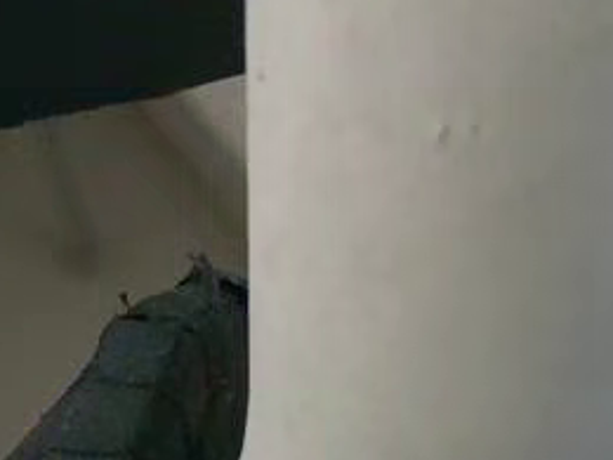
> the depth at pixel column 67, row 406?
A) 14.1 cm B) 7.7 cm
B
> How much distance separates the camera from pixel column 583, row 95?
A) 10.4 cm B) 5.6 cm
B
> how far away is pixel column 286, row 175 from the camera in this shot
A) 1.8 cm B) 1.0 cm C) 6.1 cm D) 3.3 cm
C
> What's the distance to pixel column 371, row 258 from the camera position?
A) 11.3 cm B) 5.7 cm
B
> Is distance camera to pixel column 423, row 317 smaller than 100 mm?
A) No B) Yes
B
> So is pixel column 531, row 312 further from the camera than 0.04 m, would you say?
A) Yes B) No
A
